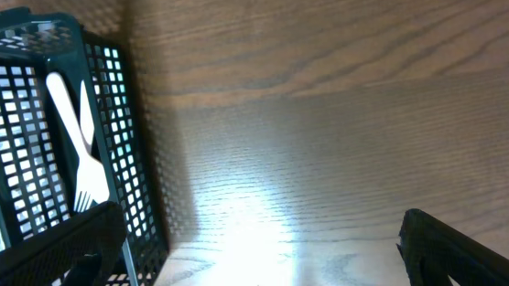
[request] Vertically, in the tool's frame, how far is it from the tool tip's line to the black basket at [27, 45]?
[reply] up: 0.7 inches
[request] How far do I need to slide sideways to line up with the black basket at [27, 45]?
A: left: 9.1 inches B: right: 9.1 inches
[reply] A: left: 9.1 inches
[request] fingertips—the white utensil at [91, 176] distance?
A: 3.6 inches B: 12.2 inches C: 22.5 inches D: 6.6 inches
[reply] B: 12.2 inches
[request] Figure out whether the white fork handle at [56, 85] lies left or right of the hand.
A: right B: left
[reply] B: left
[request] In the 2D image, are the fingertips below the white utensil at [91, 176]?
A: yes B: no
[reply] A: yes
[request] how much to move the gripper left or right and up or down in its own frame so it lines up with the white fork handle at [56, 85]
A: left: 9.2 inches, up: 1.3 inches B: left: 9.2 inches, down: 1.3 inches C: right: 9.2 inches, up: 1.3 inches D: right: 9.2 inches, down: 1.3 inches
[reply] B: left: 9.2 inches, down: 1.3 inches
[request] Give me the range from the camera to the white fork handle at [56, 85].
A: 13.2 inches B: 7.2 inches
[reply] A: 13.2 inches
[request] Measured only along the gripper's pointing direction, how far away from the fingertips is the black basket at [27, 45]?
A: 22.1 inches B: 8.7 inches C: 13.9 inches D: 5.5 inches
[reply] B: 8.7 inches
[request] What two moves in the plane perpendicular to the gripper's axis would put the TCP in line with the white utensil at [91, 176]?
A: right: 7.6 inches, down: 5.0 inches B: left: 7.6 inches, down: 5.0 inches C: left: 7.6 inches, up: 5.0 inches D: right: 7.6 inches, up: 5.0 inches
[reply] B: left: 7.6 inches, down: 5.0 inches
